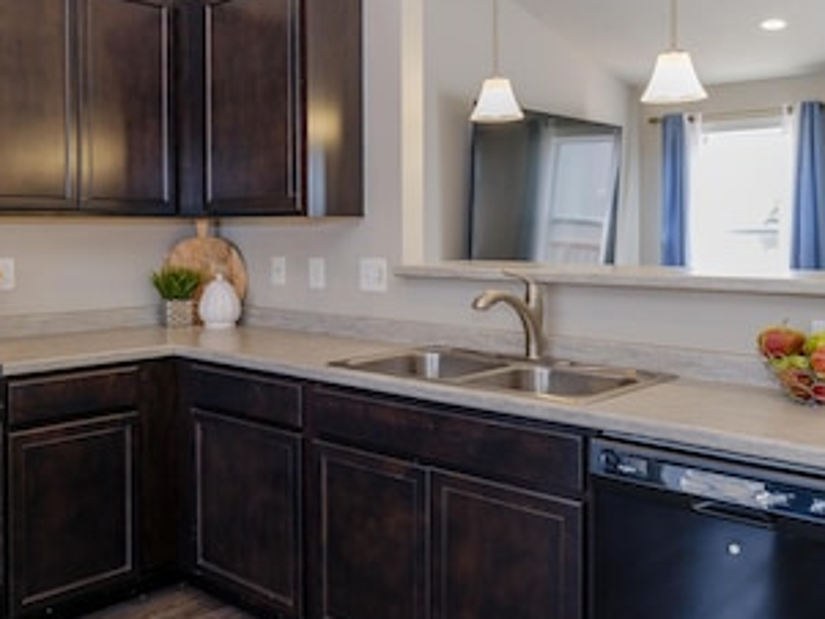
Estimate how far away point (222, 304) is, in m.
3.920
